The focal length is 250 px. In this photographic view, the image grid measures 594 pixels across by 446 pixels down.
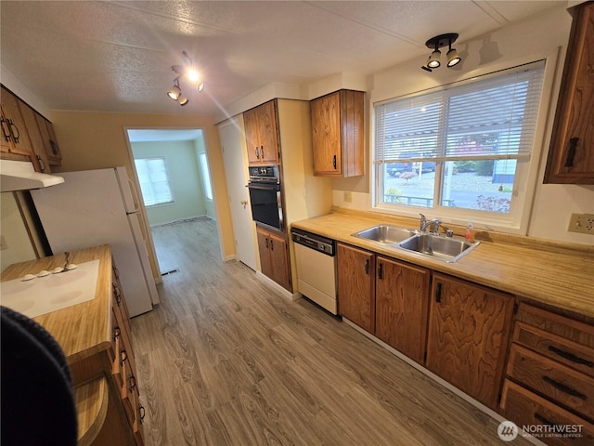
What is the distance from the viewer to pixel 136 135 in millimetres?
4918

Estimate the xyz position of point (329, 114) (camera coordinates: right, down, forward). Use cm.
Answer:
(31, -103, 237)

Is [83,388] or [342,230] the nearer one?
[83,388]

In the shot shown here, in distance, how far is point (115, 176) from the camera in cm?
249

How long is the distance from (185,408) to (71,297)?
1039mm

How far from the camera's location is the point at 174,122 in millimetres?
3363

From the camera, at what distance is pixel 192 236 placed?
18.5 ft

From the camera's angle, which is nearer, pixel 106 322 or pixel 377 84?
pixel 106 322

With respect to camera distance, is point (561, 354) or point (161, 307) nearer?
point (561, 354)

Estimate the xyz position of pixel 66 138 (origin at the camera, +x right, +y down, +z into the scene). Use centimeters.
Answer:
(-258, -94, 277)

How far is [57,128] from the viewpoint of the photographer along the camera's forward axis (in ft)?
8.85

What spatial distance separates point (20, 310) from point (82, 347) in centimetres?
69

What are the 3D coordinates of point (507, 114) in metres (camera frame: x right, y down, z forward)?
(1.42, -0.73, 1.67)

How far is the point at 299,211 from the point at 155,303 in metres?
2.02

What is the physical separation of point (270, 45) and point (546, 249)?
2.18 meters

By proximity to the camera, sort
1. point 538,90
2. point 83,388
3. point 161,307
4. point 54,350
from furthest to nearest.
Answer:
point 161,307 > point 538,90 > point 83,388 > point 54,350

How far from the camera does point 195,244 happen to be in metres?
5.07

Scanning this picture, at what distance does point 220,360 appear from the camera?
6.86ft

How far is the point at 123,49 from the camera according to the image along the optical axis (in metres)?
1.48

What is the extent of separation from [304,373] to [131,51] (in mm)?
2480

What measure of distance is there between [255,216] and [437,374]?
7.80 feet

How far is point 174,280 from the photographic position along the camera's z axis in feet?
11.7

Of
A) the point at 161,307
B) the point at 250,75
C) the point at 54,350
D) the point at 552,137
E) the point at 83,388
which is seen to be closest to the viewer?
the point at 54,350
